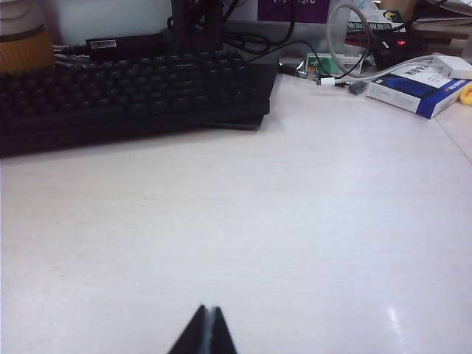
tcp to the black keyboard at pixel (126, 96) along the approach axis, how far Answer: 12.6 in.
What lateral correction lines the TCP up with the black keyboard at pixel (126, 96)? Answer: Left 5.0 in.
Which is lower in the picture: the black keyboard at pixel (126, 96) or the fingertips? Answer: The fingertips.
